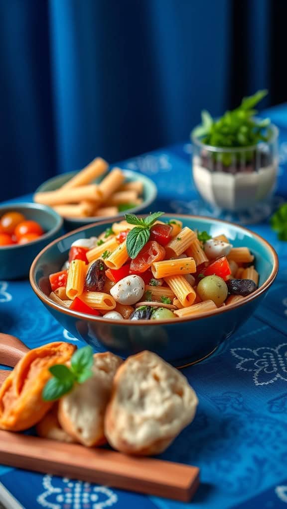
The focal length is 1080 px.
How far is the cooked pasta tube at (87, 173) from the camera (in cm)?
121.3
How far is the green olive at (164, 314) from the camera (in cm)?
86.7
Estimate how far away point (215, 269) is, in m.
0.920
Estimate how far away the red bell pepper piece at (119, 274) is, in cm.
90.3
